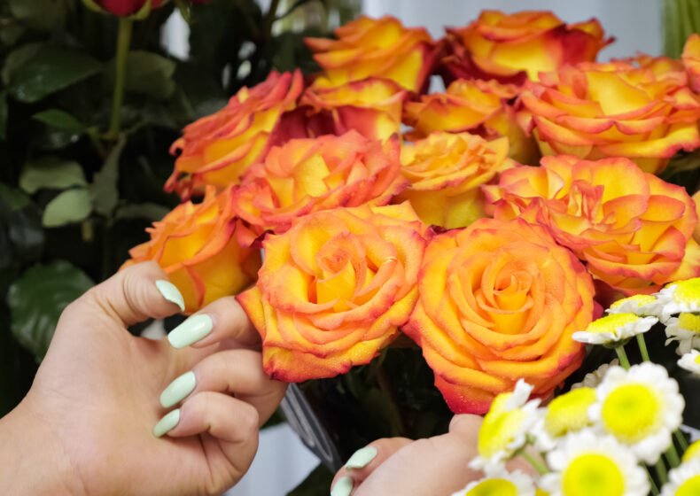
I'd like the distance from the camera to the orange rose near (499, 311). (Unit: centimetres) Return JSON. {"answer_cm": 38.1}
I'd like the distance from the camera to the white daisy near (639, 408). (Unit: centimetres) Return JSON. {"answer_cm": 30.2}
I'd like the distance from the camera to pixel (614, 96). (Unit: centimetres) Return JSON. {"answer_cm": 45.8}
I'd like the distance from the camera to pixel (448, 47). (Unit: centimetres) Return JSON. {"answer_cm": 56.9}
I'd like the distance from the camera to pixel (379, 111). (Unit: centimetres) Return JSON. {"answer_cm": 49.1}
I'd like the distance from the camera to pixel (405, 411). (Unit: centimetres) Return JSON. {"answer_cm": 46.8}
